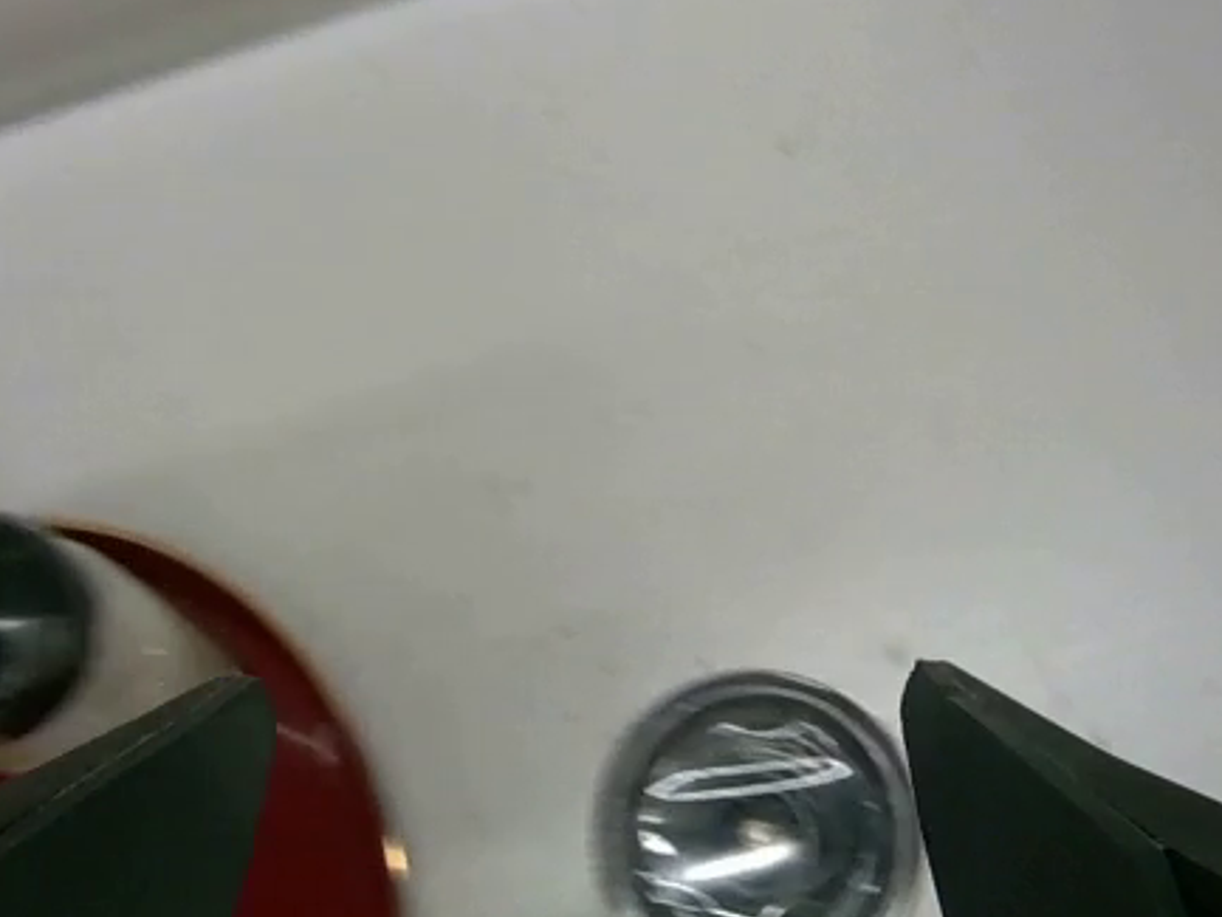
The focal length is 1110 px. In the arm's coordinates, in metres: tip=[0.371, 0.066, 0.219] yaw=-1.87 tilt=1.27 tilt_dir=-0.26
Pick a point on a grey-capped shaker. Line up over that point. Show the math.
Grey-capped shaker: at (757, 833)
Spot straight below the gripper: (643, 797)
Offset right in the image ≈ 0.021 m
Offset up in the image ≈ -0.008 m
Image right, in the arm's axes = (cos(yaw), sin(yaw)) = (cos(-1.87), sin(-1.87)) = (-0.295, -0.956)
Image up, in the arm's axes = (-sin(yaw), cos(yaw)) = (0.956, -0.295)
Move = offset right · image right + offset up · image up = 0.021 · (-0.295, -0.956) + (-0.008) · (0.956, -0.295) = (-0.014, -0.018) m
Goal = tip + move = (0.371, 0.066) + (-0.014, -0.018) = (0.357, 0.048) m
Distance to move = √((-0.014)² + (-0.018)²) = 0.023 m
Lined up already (within 0.02 m)? 0.023 ≥ 0.02, so no
